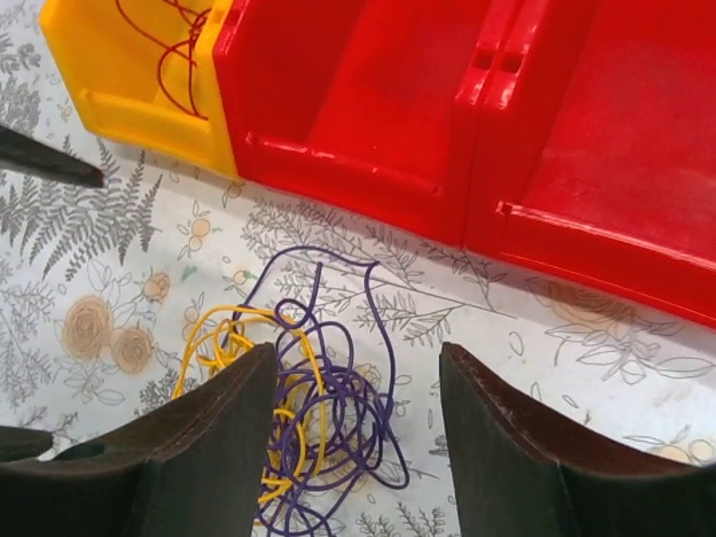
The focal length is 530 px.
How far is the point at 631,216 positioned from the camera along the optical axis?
225mm

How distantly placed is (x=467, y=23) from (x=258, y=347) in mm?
218

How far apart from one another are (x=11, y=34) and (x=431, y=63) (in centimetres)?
34.9

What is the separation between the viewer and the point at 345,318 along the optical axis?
0.26 m

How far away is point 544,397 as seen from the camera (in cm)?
22.3

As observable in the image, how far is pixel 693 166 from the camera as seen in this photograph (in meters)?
0.22

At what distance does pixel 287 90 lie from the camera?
0.26 metres

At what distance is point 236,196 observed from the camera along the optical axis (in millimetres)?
305

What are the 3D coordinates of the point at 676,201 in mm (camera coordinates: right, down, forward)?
(134, -28, 220)

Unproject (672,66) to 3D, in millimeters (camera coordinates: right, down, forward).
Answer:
(139, -89, 233)

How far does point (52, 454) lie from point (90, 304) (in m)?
0.09

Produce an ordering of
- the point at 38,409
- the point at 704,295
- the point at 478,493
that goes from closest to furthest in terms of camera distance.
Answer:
the point at 478,493, the point at 704,295, the point at 38,409

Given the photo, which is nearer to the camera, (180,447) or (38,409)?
(180,447)

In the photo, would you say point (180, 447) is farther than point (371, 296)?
No

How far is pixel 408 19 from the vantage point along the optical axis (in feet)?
0.94

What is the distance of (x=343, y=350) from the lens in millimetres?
260

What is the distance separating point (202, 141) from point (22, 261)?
185mm

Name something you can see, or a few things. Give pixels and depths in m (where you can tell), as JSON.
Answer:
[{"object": "red wire", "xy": [167, 47]}, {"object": "yellow bin", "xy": [107, 82], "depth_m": 0.309}]
